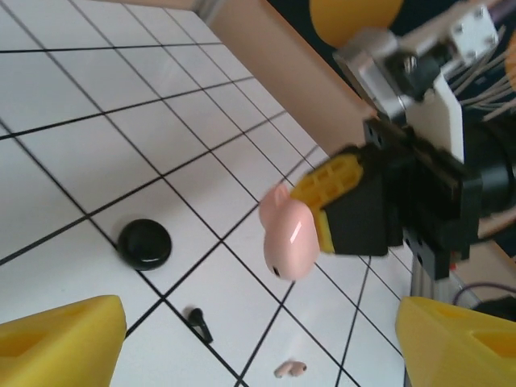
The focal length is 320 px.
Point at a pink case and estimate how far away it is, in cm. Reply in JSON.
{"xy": [291, 243], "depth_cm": 16.6}
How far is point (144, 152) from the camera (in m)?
0.370
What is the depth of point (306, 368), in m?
0.334
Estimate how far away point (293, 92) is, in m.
0.732
